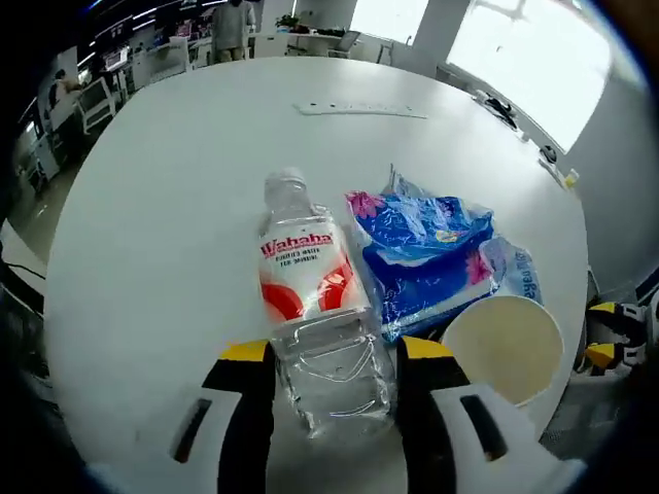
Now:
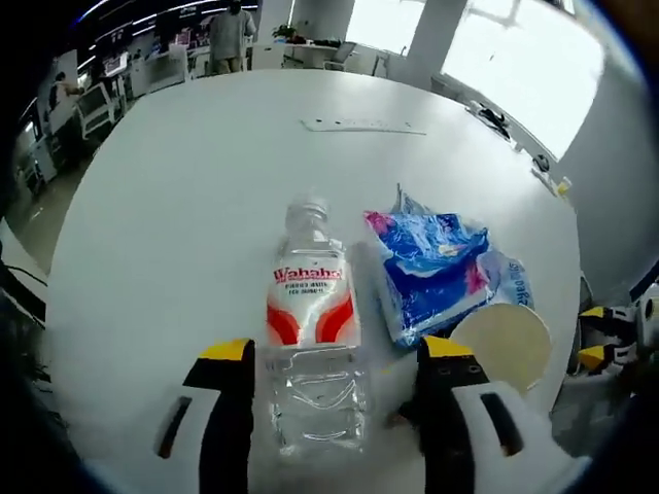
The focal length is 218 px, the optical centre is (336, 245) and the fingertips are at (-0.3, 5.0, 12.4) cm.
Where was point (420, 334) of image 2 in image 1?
[404, 330]
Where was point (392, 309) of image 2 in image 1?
[376, 299]
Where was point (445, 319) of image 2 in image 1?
[439, 313]
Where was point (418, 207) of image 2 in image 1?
[414, 189]
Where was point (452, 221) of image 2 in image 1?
[453, 205]
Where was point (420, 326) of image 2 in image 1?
[407, 320]
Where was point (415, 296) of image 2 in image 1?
[403, 287]
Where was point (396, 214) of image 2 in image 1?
[388, 196]
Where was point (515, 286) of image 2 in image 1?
[521, 277]
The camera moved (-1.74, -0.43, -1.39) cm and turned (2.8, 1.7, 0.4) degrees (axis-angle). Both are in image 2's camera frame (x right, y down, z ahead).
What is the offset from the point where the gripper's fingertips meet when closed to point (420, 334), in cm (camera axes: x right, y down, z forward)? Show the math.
Match in image 1: (404, 330)
Lens distortion: too large to triangulate
Estimated depth ≈ 14.5 cm
Right of the camera ≈ 6.3 cm
Down from the camera ≈ 6.8 cm
Offset = (right, down, depth) − fingertips = (6.3, 6.8, 14.5) − (-0.3, 5.0, 12.4) = (6.6, 1.8, 2.1) cm
Between the fingers? no
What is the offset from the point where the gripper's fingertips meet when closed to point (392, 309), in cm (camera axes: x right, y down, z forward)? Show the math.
Match in image 1: (376, 299)
Lens distortion: too large to triangulate
Estimated depth ≈ 14.9 cm
Right of the camera ≈ 4.1 cm
Down from the camera ≈ 4.6 cm
Offset = (right, down, depth) − fingertips = (4.1, 4.6, 14.9) − (-0.3, 5.0, 12.4) = (4.4, -0.4, 2.5) cm
Between the fingers? no
